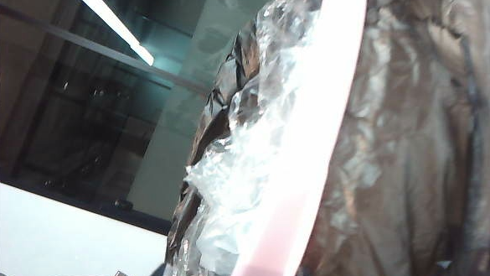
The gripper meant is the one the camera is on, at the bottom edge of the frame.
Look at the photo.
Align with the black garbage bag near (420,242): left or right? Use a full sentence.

The lateral correction needed for the black garbage bag near (420,242) is to the right.

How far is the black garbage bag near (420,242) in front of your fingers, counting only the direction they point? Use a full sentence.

For the fingertips to be even with the black garbage bag near (420,242), the arm must advance 0.024 m.

